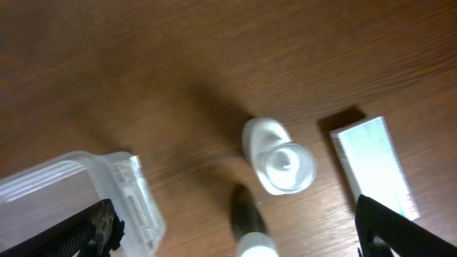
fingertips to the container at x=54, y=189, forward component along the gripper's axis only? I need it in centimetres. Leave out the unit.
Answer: 14.5
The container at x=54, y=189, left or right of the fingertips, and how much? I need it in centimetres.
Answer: 20.6 left
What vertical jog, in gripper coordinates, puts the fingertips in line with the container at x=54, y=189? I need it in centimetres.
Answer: 11.0 down
